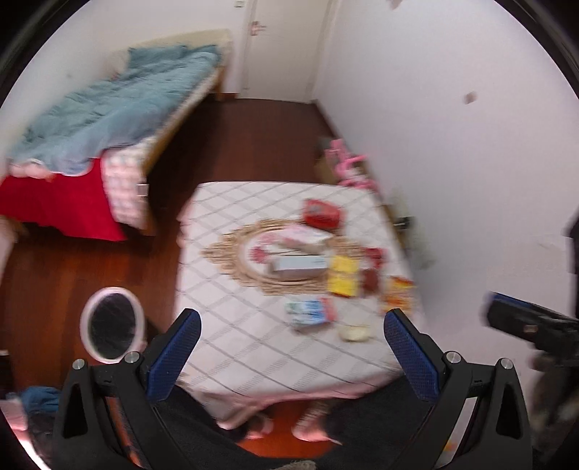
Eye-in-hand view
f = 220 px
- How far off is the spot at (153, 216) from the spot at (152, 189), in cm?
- 22.2 centimetres
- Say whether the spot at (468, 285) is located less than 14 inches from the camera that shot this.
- no
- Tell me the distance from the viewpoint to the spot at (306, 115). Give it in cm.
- 198.2 centimetres
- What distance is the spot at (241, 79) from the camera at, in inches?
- 80.0 inches
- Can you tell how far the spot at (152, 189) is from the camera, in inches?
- 43.0 inches
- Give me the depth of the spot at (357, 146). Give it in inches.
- 56.0 inches
